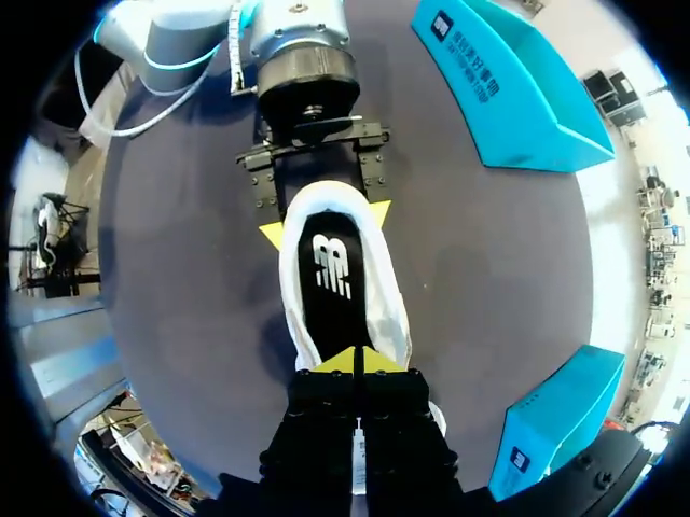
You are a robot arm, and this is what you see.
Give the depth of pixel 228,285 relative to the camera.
0.224 metres

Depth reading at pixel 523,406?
0.266 metres

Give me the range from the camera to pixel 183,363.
0.213 metres

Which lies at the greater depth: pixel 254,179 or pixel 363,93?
Pixel 363,93

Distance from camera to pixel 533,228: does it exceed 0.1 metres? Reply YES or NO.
YES

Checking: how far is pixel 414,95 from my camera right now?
0.255 metres

